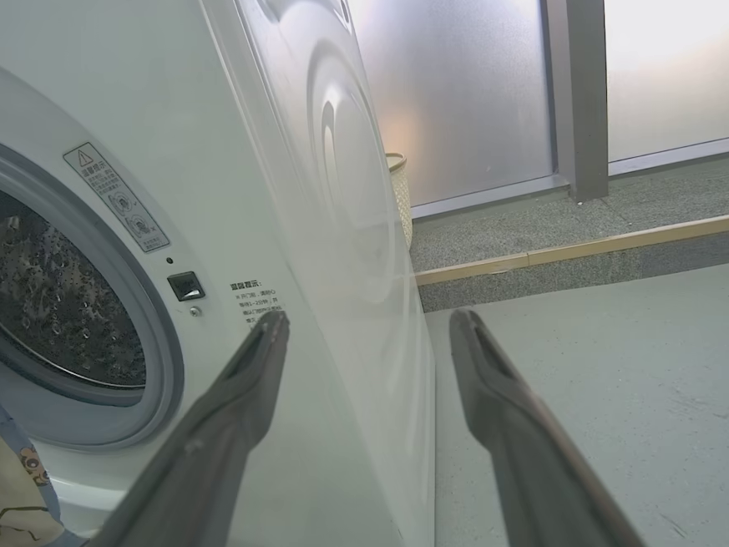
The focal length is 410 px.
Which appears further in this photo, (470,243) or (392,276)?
(470,243)

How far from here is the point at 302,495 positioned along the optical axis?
15.17 inches

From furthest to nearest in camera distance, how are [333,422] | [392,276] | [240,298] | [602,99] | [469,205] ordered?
[469,205], [602,99], [392,276], [333,422], [240,298]

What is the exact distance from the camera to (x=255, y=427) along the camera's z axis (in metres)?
0.080

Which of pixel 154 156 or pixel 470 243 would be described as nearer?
pixel 154 156

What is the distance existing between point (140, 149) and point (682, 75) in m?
1.289

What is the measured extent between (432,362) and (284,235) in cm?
61.4

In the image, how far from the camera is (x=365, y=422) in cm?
34.2

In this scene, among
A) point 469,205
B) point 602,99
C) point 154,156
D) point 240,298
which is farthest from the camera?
point 469,205

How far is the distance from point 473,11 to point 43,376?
1127 mm

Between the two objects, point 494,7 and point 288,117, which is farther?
point 494,7

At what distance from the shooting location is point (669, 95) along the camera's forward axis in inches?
40.48

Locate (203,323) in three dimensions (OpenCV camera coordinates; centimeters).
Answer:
(-12.5, 3.9, 32.0)

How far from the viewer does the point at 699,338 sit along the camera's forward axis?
2.392 feet

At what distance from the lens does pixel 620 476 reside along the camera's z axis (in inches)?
22.03

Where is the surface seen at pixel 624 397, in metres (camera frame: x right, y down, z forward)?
(0.426, 0.204, 0.669)

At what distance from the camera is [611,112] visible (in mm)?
1064

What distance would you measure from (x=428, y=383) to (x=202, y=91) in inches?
24.14

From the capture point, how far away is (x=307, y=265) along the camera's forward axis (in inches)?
10.83

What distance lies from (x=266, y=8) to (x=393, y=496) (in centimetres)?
41.5

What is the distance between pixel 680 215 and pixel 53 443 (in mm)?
1169

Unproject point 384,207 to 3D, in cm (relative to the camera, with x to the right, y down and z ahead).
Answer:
(2.7, -9.1, 56.9)

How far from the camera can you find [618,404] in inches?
26.04
